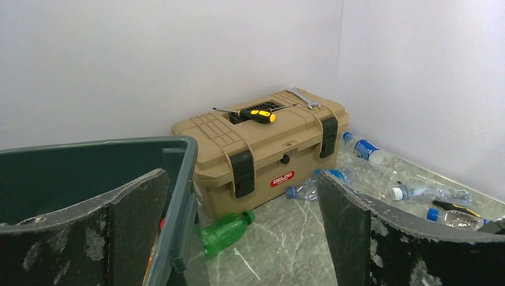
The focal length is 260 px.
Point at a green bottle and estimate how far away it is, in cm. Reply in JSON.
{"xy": [221, 235], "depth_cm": 56.5}
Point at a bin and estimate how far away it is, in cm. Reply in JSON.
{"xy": [81, 175], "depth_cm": 34.4}
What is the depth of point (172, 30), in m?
0.595
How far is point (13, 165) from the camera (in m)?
0.330
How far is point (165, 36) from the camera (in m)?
0.591
